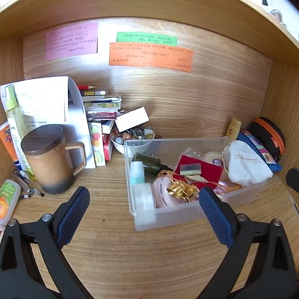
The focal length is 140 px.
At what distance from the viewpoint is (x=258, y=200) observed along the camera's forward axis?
0.819 ft

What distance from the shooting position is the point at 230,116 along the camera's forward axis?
0.402 meters

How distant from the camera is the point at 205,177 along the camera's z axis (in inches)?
8.15

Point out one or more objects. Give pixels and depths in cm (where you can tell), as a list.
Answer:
- white drawstring pouch [244,166]: 19.8 cm
- glue tube [4,200]
- dark green bottle [146,163]: 26.9 cm
- red pouch [210,172]: 21.2 cm
- brown lidded mug [52,158]: 18.9 cm
- pink round case [163,191]: 20.1 cm

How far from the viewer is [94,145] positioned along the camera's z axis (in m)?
0.278

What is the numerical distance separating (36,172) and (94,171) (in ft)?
0.438

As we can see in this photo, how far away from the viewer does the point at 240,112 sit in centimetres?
39.5

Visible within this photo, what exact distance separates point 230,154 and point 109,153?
0.243m

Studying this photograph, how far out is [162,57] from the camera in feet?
0.947

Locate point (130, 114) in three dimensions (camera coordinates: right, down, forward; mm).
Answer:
(-41, -76, 295)

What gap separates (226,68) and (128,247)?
1.559ft

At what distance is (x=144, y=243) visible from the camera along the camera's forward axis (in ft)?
0.597

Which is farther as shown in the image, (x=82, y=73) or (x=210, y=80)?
(x=210, y=80)

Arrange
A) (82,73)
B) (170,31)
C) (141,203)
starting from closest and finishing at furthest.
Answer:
(141,203), (170,31), (82,73)

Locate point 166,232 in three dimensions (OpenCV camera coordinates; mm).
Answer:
(28, 134, 201)

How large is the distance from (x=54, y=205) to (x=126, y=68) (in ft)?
1.113

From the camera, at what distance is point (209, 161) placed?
25.4 cm

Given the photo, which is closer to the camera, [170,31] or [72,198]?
[72,198]
